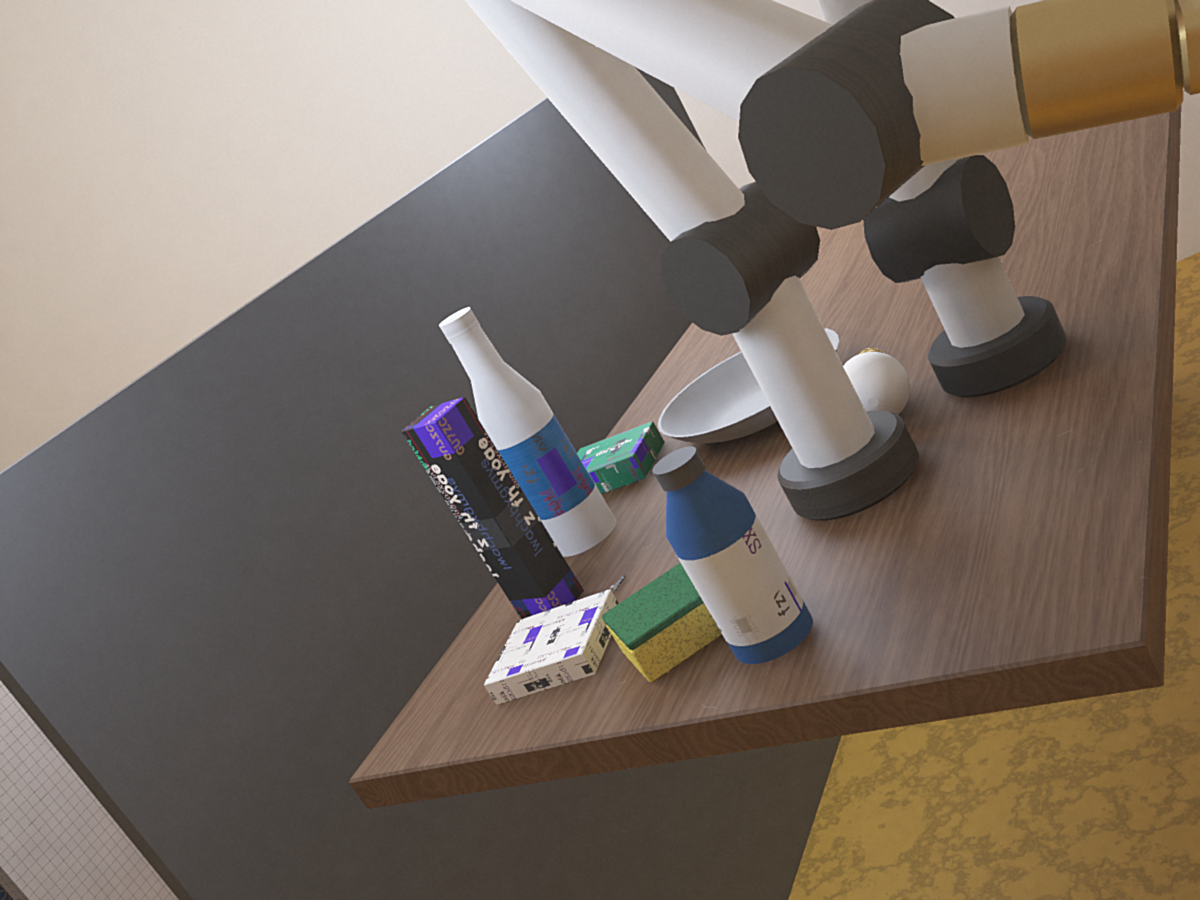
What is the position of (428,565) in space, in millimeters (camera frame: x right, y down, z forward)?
(-200, 135, 1454)

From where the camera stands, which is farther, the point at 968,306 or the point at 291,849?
the point at 291,849

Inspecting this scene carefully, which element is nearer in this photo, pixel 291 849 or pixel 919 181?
pixel 919 181

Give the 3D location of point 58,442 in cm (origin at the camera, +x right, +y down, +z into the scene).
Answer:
(-48.4, -0.7, 111.2)

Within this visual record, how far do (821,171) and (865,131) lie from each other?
0.033 metres

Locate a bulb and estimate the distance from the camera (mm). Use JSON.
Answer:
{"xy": [879, 381], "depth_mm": 972}

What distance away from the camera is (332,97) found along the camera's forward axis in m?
3.290

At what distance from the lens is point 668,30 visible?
63.7 cm

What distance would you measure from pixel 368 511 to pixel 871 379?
648mm

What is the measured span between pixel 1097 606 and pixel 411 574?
907 mm

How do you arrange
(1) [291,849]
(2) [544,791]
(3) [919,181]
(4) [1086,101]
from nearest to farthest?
1. (4) [1086,101]
2. (3) [919,181]
3. (1) [291,849]
4. (2) [544,791]

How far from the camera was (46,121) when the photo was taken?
3415 millimetres

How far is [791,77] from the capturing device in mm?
533

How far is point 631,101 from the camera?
846 mm

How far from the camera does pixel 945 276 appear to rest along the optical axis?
3.070 ft

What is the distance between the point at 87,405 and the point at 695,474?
3413mm

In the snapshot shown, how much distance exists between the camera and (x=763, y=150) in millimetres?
568

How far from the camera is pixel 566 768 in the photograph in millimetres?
832
